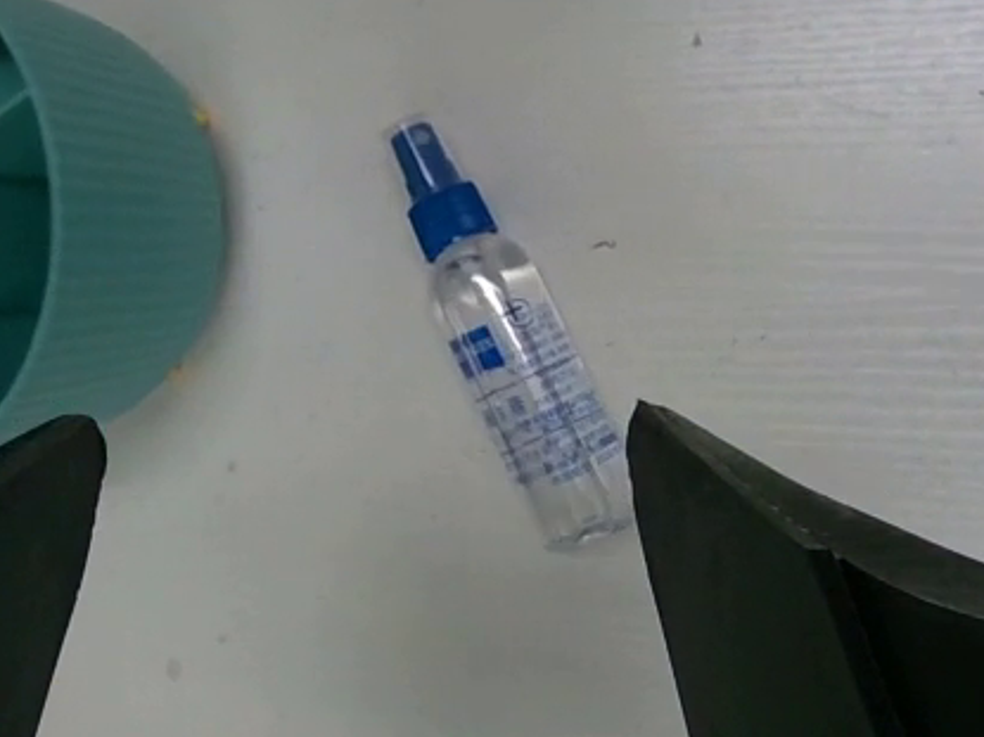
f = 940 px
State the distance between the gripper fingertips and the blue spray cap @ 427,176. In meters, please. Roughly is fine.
Something like 0.13 meters.
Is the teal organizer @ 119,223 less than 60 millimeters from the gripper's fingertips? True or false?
false
